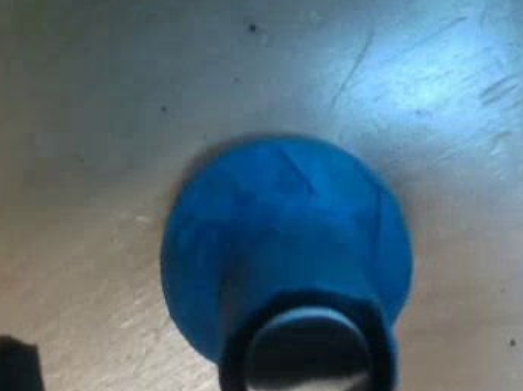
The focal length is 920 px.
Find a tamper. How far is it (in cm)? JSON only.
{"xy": [282, 234], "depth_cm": 15.3}
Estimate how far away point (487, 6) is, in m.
0.188
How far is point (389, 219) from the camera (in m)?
0.187
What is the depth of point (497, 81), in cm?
19.1
